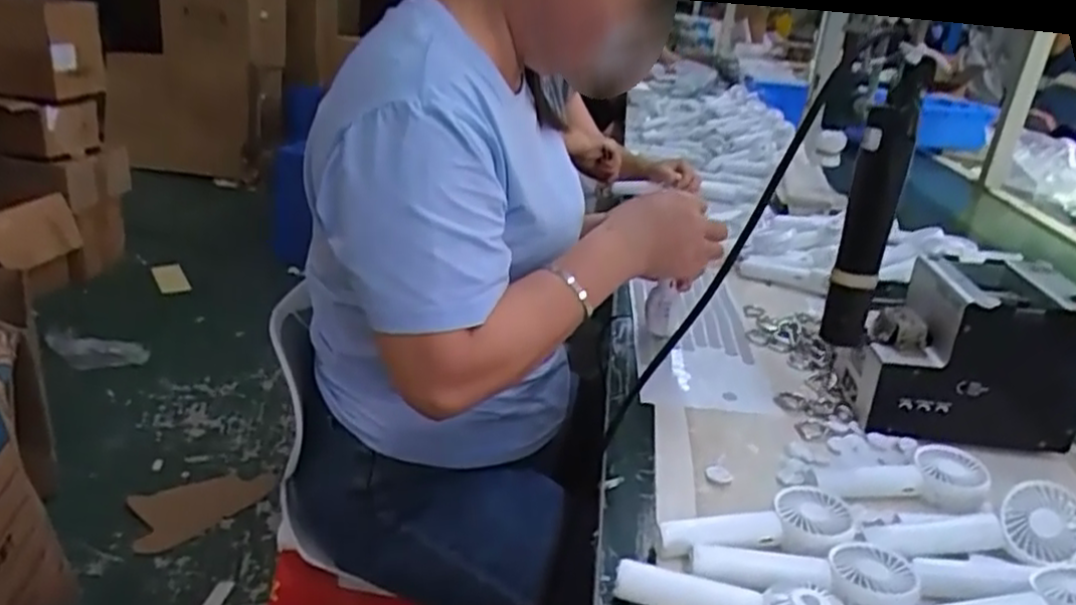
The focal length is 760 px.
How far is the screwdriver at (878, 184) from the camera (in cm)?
61.0
